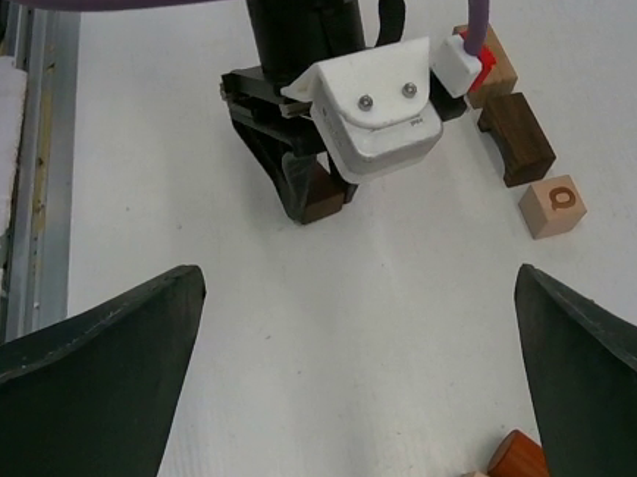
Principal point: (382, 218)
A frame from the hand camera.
What is the position of the reddish cylinder in mm, measured from the camera along the axes x right, y down, z forward?
(72, 132, 304)

